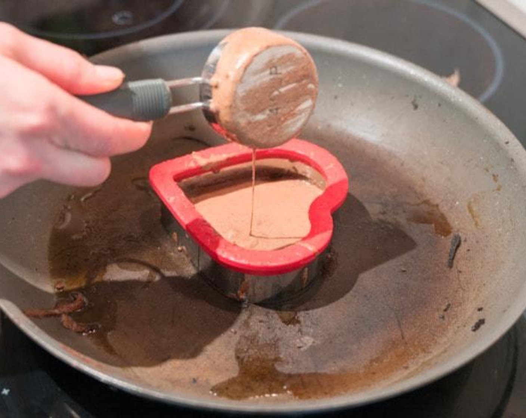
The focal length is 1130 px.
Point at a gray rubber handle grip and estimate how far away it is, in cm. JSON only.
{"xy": [135, 100], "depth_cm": 52.6}
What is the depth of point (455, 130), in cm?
68.1
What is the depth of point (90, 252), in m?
0.625
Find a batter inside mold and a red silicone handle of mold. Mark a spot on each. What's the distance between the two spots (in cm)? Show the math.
Batter inside mold: pixel (269, 202), depth ~ 63.4 cm
Red silicone handle of mold: pixel (239, 156), depth ~ 64.3 cm
Difference in the image plane ~ 3.1 cm
Depth difference = 64.3 - 63.4 = 0.9 cm
Straight-line distance = sqrt(difference in the image plane**2 + depth difference**2) = sqrt(3.1**2 + 0.9**2) = 3.2 cm
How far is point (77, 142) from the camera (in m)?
0.507
